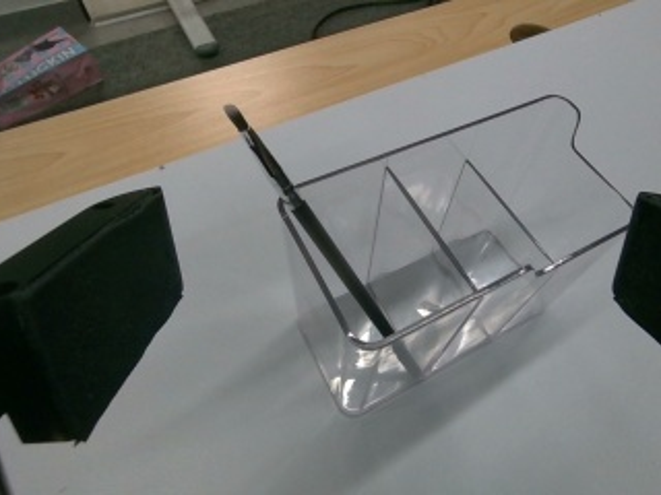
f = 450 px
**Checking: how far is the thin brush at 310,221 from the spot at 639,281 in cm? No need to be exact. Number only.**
10

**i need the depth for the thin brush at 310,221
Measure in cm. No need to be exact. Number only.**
15

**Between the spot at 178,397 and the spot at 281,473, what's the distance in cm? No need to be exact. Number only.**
6

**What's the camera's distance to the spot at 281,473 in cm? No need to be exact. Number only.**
20

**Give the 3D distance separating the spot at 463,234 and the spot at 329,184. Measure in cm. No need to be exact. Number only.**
8

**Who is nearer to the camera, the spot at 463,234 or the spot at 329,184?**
spot at 329,184

